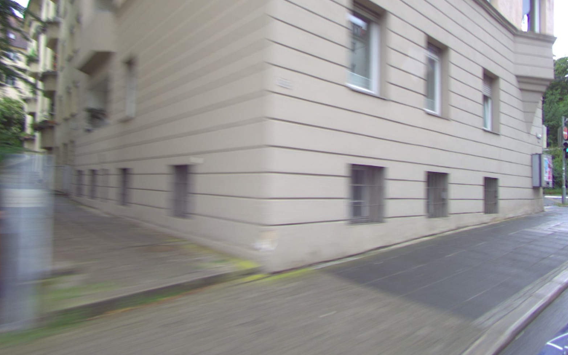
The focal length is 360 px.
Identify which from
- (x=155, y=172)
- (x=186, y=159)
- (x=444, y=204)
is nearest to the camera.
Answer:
(x=186, y=159)

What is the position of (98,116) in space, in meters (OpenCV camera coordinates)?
(-6.48, -2.05, 12.23)

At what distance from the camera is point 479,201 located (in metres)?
9.03

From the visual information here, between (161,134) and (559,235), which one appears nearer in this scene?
(161,134)

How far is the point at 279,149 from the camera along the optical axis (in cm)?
477

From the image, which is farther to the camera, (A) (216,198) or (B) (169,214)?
(B) (169,214)

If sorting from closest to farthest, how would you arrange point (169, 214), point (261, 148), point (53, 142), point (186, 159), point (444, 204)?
point (261, 148), point (186, 159), point (169, 214), point (444, 204), point (53, 142)

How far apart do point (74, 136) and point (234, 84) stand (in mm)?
10973

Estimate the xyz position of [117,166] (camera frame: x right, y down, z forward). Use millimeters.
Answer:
(-4390, -279, 9329)

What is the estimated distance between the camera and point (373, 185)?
6.64 meters

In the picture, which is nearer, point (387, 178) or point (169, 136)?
point (387, 178)

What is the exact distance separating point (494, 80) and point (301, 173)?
26.8ft

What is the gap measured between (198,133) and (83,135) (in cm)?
846

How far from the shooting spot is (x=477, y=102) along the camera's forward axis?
903 cm

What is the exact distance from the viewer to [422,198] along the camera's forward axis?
7.21 meters

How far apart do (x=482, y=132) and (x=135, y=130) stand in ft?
27.9

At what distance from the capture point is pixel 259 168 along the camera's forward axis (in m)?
4.76

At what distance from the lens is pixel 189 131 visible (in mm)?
6298

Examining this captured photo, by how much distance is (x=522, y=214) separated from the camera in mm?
10975

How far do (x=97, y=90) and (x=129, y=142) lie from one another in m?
5.24

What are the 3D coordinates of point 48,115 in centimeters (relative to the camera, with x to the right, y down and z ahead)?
(-1539, -389, 2283)

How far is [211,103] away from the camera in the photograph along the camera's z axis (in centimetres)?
575

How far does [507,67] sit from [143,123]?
10074 mm
